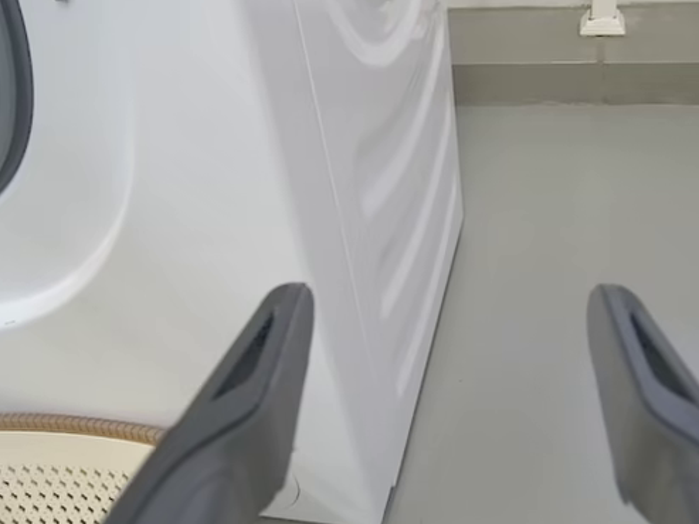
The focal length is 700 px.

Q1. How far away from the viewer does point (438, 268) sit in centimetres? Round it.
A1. Roughly 76 centimetres.

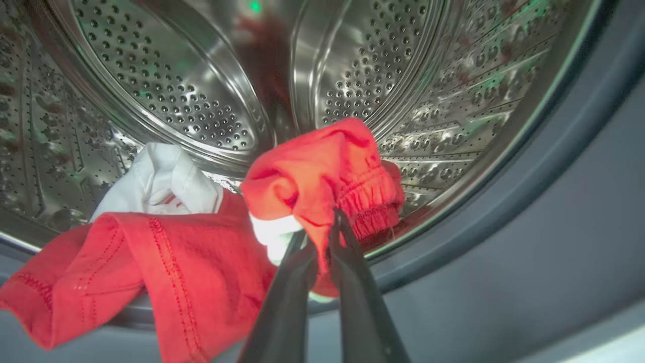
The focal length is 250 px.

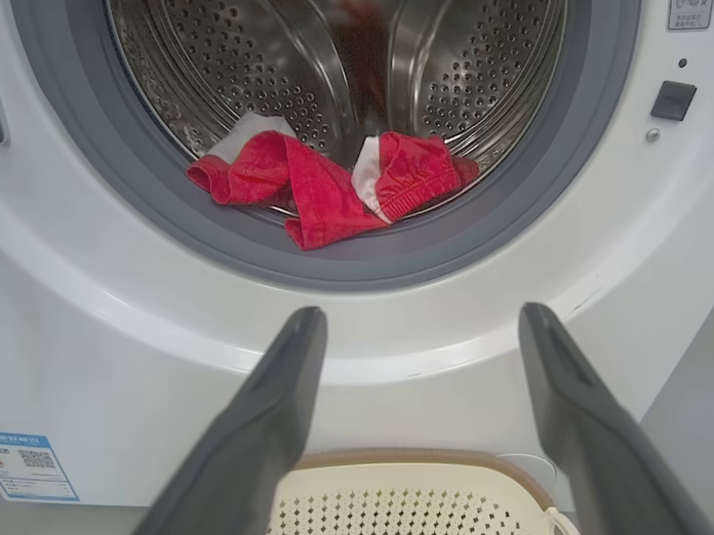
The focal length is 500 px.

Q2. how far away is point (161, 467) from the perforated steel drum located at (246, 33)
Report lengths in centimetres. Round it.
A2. Roughly 49 centimetres.

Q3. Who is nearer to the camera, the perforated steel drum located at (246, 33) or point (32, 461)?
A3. Point (32, 461).

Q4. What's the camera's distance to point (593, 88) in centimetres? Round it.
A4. Roughly 28 centimetres.

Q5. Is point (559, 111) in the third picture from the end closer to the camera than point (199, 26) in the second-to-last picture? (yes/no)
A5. No.

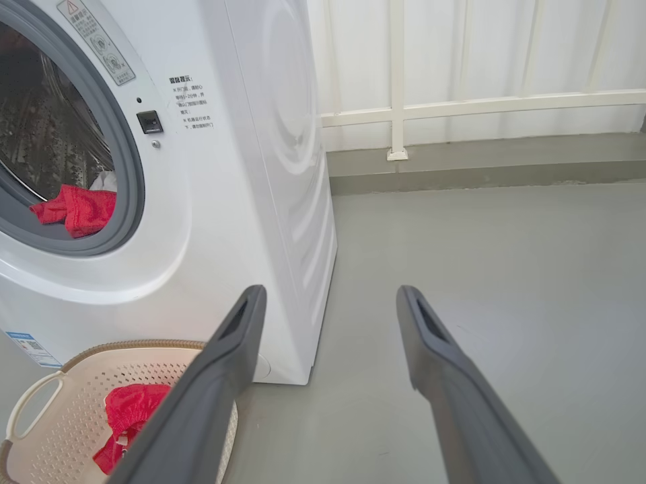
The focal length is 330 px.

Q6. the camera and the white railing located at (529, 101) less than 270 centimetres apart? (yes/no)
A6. Yes.

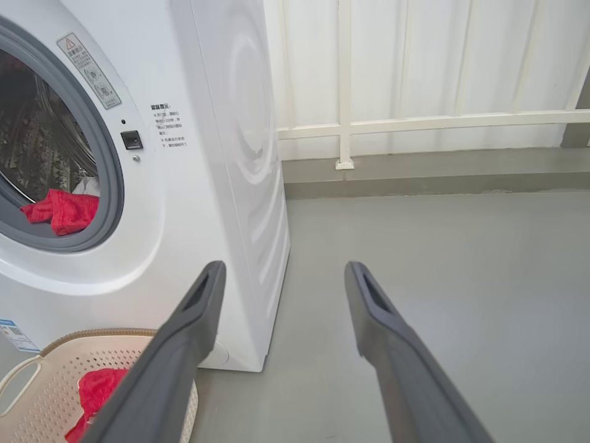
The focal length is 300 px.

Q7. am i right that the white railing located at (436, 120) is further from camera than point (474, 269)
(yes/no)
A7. Yes.

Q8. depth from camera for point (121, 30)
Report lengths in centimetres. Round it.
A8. Roughly 29 centimetres.

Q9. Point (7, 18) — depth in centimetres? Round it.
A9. Roughly 31 centimetres.

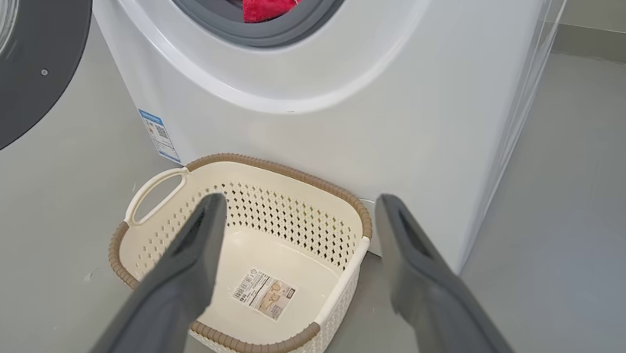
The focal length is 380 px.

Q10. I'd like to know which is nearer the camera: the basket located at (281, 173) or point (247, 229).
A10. The basket located at (281, 173).

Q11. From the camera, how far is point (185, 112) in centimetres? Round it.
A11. Roughly 60 centimetres.

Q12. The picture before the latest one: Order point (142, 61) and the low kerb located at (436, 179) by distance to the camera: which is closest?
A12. Point (142, 61).

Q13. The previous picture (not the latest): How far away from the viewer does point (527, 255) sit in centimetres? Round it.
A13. Roughly 85 centimetres.

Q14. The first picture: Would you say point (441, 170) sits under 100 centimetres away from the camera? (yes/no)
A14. Yes.

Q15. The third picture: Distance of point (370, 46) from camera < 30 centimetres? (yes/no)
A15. No.

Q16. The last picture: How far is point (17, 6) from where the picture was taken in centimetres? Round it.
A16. Roughly 42 centimetres.

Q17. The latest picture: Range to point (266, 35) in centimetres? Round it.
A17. Roughly 43 centimetres.

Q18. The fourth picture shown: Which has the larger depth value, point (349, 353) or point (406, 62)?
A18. Point (406, 62).

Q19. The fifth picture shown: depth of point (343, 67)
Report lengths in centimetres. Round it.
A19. Roughly 116 centimetres.

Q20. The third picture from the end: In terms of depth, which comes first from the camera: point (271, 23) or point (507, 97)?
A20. Point (271, 23).

